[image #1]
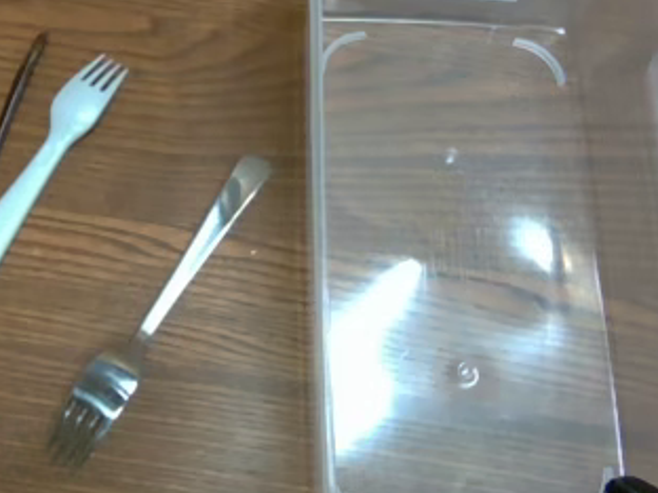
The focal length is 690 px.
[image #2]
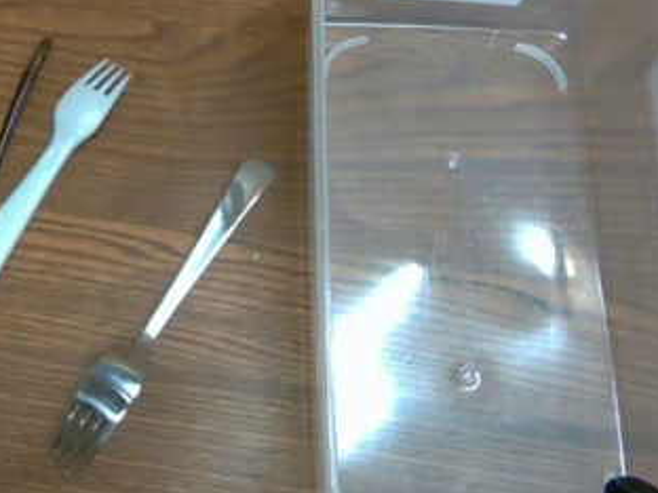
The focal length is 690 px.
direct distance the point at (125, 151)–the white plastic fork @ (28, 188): 55 millimetres
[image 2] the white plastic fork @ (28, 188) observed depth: 346 millimetres
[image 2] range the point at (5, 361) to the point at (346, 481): 179 millimetres
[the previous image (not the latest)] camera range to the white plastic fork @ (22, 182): 345 millimetres
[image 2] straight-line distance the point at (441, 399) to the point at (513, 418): 39 millimetres
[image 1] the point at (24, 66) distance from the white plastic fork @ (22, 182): 68 millimetres
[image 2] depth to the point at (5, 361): 325 millimetres
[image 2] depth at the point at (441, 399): 358 millimetres
